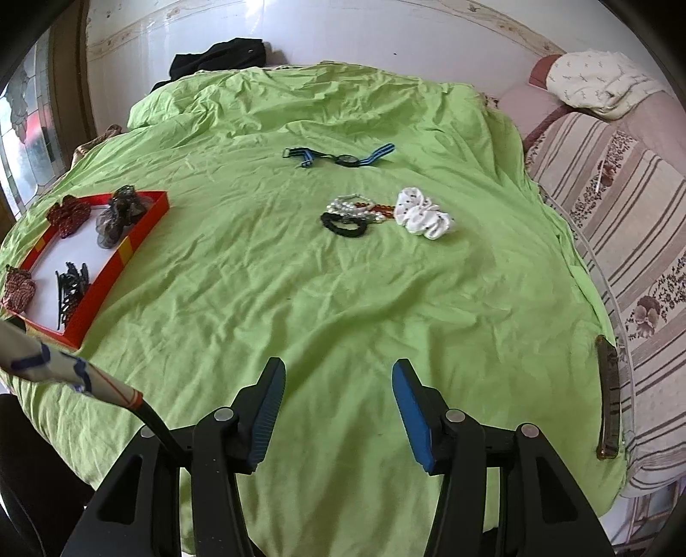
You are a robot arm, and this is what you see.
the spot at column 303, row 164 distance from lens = 17 inches
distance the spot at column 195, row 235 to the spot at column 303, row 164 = 9 inches
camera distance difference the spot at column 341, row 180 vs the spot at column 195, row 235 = 5 inches
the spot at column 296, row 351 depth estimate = 8 inches
